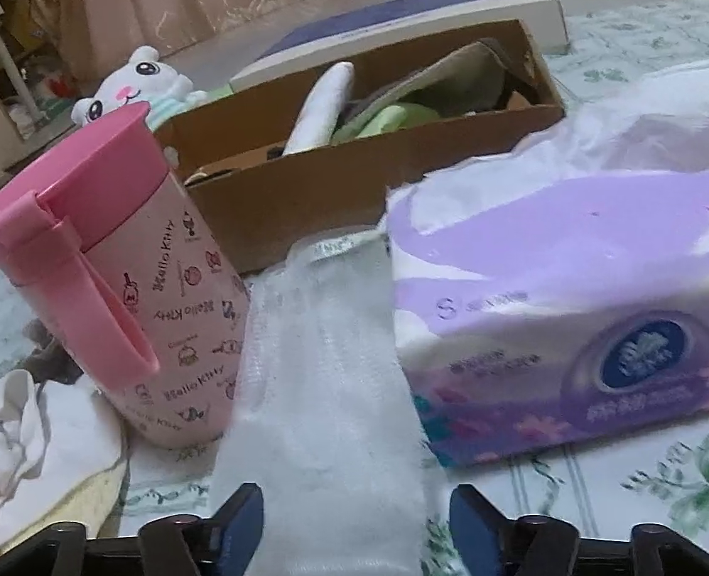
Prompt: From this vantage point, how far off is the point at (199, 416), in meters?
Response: Its depth is about 0.221 meters.

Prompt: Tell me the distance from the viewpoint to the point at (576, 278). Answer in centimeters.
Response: Around 13.2 centimeters.

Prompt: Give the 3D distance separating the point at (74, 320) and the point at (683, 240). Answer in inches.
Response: ~7.7 inches

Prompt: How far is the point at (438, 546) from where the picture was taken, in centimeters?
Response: It's about 15.0 centimeters away.

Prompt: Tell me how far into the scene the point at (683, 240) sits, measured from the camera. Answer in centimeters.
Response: I'd estimate 12.7 centimeters.

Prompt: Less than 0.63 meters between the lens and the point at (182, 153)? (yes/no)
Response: yes

